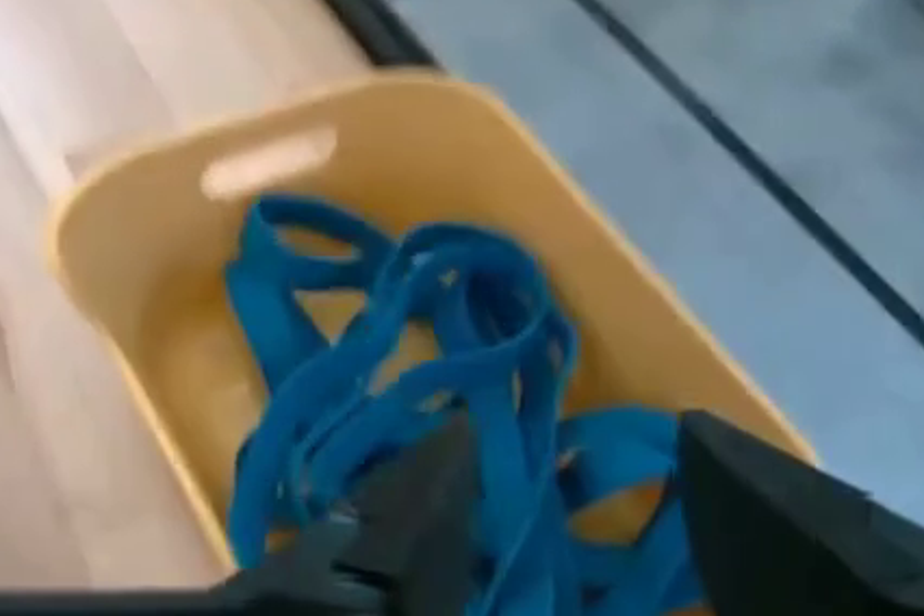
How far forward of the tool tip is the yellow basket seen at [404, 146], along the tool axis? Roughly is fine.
~0.16 meters
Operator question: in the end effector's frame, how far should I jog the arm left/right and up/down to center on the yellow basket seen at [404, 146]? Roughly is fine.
left: 0.05 meters, up: 0.03 meters
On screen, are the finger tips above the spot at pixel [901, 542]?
yes
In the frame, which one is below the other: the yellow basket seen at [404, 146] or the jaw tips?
the jaw tips
